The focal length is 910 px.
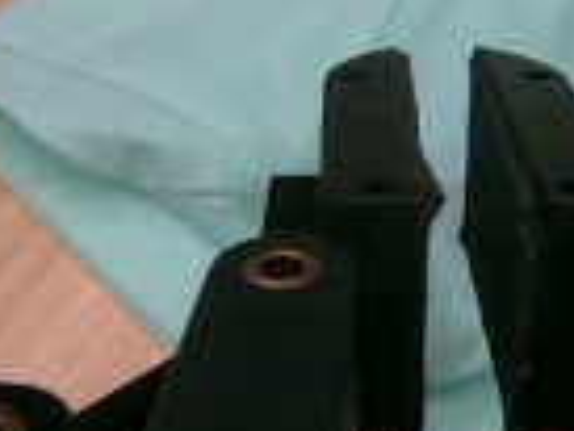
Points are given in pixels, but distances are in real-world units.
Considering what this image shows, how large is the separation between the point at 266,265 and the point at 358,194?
11 mm

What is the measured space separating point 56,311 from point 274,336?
140 millimetres

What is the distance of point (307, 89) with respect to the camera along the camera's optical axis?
8.32 inches

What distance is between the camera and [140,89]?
220 mm

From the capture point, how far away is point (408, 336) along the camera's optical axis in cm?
8.6

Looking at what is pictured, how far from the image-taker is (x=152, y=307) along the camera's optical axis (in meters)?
0.197

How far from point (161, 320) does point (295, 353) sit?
13.1 cm

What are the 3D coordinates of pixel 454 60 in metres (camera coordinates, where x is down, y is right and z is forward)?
(-0.036, 0.040, 0.210)

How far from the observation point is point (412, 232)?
8.4cm

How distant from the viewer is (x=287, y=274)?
0.079m

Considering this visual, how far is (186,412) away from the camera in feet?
0.207

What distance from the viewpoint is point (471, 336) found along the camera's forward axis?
18.1 cm

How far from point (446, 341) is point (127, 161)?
0.272 feet

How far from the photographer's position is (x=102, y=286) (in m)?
0.201

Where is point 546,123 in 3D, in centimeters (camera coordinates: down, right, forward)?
(-1.0, 2.7, 9.2)

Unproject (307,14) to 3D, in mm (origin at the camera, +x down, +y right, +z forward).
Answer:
(-50, 6, 223)

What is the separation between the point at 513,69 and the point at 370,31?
114mm
